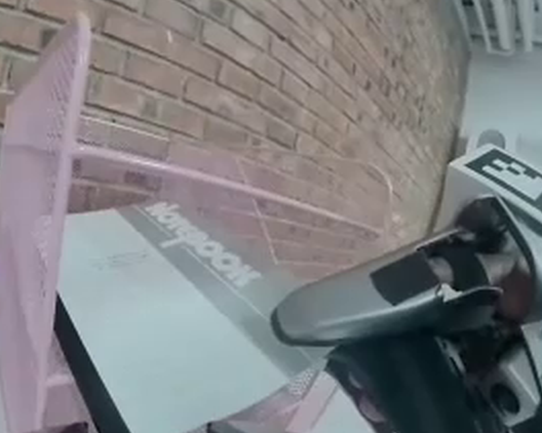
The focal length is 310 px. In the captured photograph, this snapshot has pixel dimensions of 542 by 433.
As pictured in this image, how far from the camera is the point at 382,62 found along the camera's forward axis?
1139 mm

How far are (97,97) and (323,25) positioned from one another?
0.653 meters

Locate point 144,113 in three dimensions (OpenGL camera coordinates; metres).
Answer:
(-0.201, 0.182, -0.497)

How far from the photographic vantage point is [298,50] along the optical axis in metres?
0.772

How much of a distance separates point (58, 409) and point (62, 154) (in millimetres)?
105

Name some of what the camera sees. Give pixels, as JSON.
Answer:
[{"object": "notebook", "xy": [169, 323]}]

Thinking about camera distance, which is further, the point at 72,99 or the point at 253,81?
the point at 253,81

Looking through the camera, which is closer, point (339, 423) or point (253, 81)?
point (339, 423)

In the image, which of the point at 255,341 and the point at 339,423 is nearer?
the point at 255,341

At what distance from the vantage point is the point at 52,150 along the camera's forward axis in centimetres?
7.7

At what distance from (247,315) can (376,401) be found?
77mm

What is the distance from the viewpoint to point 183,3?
1.668 feet

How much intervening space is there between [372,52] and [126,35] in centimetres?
87.5

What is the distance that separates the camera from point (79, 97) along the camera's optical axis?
0.240 feet

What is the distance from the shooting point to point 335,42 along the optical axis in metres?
0.886

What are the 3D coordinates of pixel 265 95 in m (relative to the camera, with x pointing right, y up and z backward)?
(-0.002, 0.270, -0.715)

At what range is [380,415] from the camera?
0.144 m

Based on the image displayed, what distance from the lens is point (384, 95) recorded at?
1.197m
